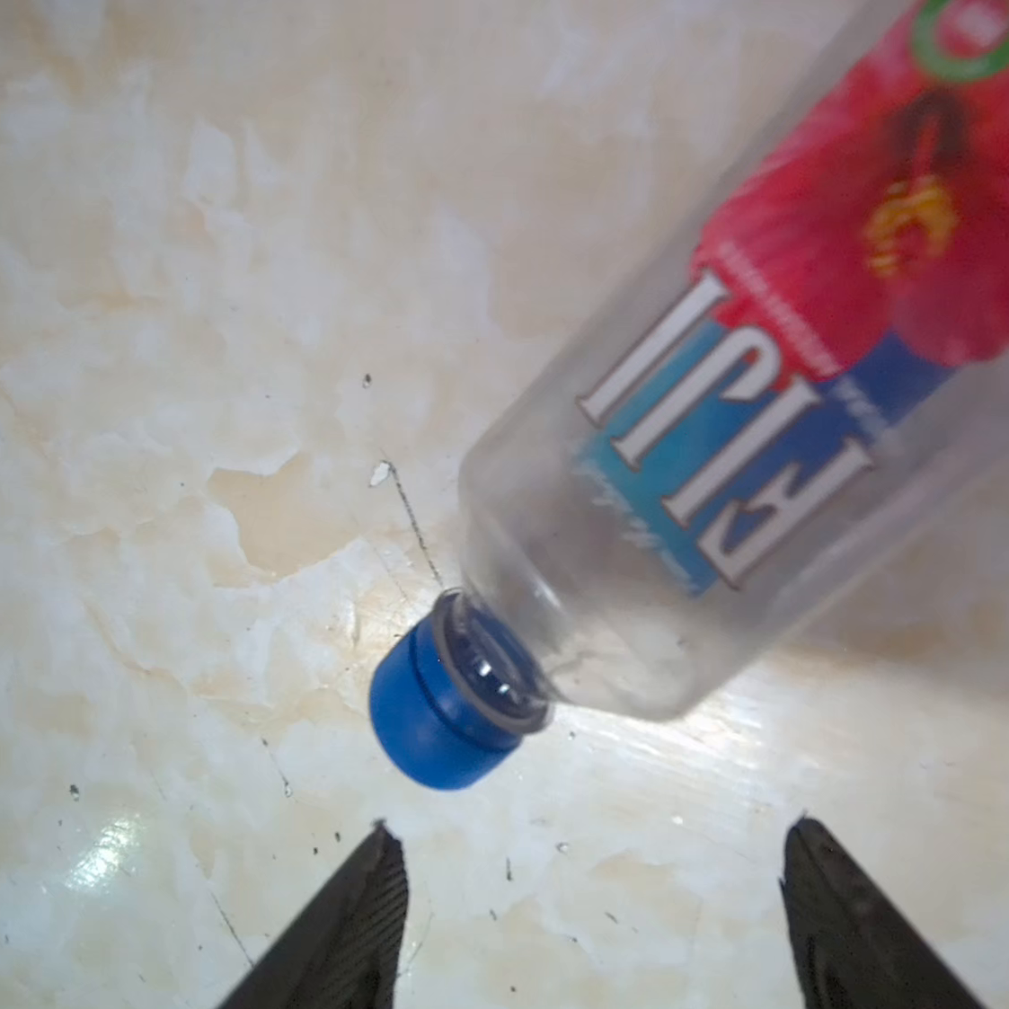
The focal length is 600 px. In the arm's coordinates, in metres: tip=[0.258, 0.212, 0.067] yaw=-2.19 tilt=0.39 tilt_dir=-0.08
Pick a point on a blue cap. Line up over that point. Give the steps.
Blue cap: at (445, 717)
Where the gripper would land: (633, 699)
Error right in the picture ≈ -0.028 m
Error up in the picture ≈ 0.014 m (measured parallel to the ground, though from here the point appears below the landing spot)
Picture right, in the arm's axes = (cos(yaw), sin(yaw)) = (cos(-2.19), sin(-2.19)) = (-0.580, -0.814)
Picture up, in the arm's axes = (-sin(yaw), cos(yaw)) = (0.814, -0.580)
Move = error right * picture right + error up * picture up = -0.028 * (-0.580, -0.814) + 0.014 * (0.814, -0.580) = (0.028, 0.015) m
New position = tip + move = (0.258, 0.212) + (0.028, 0.015) = (0.286, 0.227) m
Distance to move = sqrt(0.028^2 + 0.015^2) = 0.032 m
Already lined up (within 0.02 m)? 0.032 >= 0.02, so no
